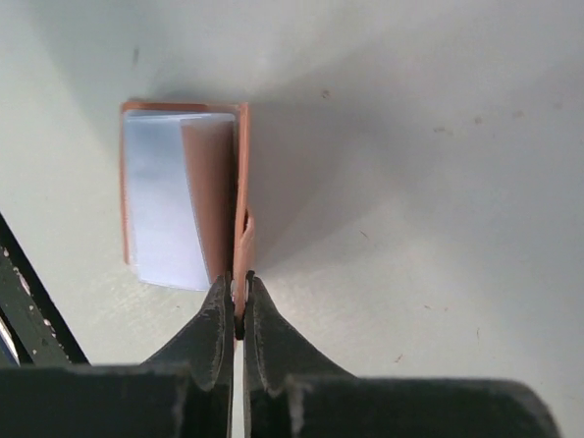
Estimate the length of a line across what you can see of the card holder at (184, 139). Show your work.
Real span ≈ 10.5 cm
Opposite edges: (186, 103), (186, 288)
Span in pixels = 288 − 103 = 185 px
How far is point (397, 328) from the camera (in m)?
0.224
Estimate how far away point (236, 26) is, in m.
0.222
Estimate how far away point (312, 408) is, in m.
0.032
